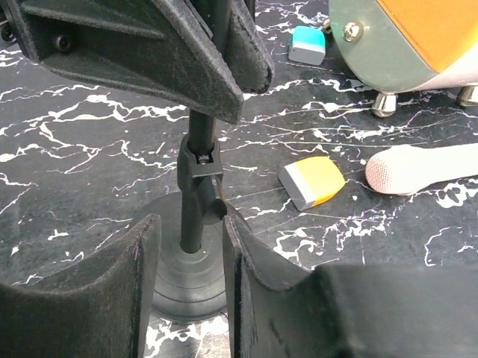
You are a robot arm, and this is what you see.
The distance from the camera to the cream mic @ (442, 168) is 31.1 cm.
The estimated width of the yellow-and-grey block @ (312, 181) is 5.5 cm.
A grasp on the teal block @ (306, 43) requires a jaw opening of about 4.4 cm.
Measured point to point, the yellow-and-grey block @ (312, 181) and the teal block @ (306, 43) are 20.6 cm apart.
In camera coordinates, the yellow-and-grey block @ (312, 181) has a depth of 30.2 cm.
